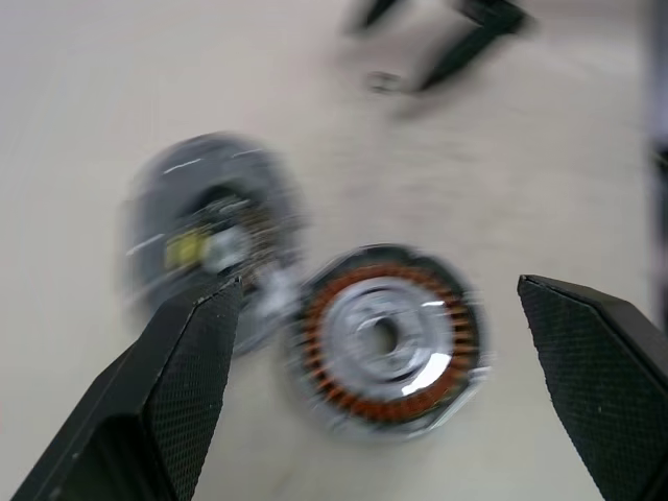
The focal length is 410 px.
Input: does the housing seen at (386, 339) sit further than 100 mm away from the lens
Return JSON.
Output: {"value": true}
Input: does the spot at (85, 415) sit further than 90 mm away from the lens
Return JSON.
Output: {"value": false}
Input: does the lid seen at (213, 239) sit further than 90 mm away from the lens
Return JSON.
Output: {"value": true}
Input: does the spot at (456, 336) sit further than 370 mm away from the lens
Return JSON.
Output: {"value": false}
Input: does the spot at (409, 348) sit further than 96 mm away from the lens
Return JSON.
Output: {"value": true}
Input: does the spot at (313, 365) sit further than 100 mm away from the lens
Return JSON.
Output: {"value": true}
